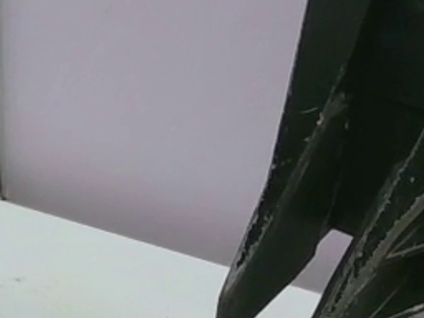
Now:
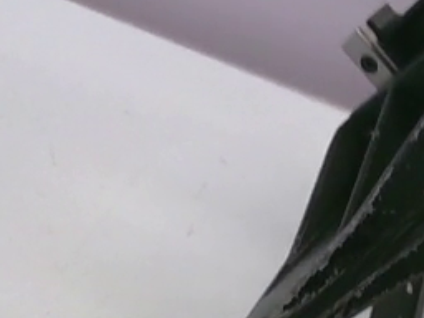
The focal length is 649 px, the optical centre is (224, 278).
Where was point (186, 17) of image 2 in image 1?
[213, 239]
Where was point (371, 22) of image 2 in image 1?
moved
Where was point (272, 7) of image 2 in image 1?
hidden
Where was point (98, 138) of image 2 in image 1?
out of view
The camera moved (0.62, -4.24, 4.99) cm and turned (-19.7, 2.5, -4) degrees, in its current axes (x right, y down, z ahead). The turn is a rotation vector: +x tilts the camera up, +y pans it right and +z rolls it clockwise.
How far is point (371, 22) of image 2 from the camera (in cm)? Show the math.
In image 1: it moved, so can't triangulate
Estimated depth ≈ 19.3 cm
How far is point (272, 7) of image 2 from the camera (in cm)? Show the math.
In image 1: hidden, so can't triangulate
Estimated depth ≈ 75.4 cm
